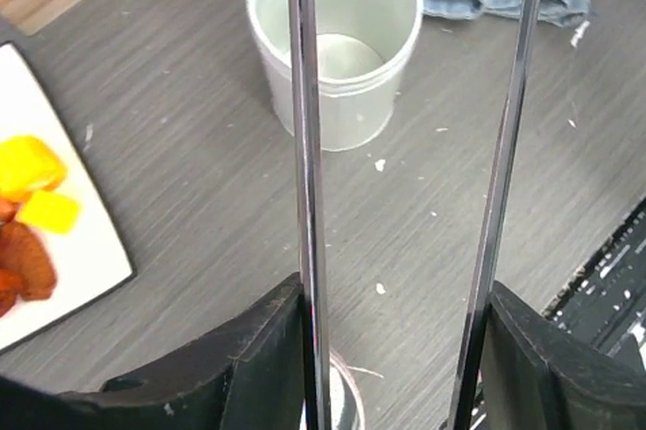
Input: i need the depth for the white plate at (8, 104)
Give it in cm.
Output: approximately 41.1 cm
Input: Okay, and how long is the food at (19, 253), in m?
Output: approximately 0.062 m
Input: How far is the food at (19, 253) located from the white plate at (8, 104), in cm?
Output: approximately 12.1 cm
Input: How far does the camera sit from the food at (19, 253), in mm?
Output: approximately 388 mm
